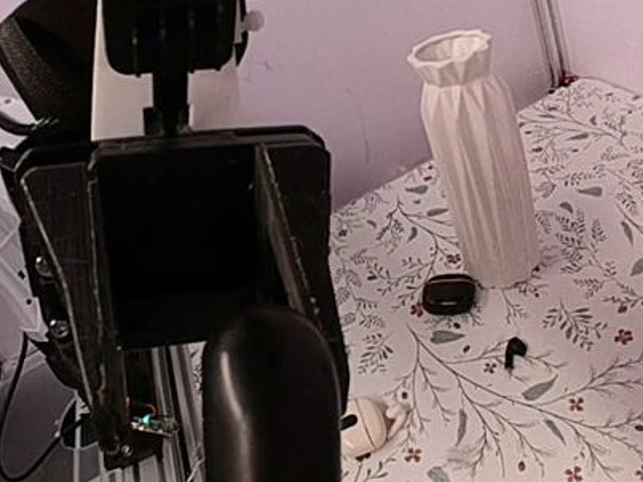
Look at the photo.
How wide must the gripper open to fit around the black oval charging case? Answer in a sentence. -> I'd say 52 mm.
What's the straight distance from the black oval charging case seen at column 449, row 296 over to the stemmed black bud seen at column 516, row 348? Tell me briefly. -> Best guess: 88 mm.
What's the camera's distance to the black oval charging case? Answer in a sentence. -> I'd estimate 502 mm.
How far is the stemmed black bud from me, looking through this camera? Tell me briefly. -> Around 438 mm.
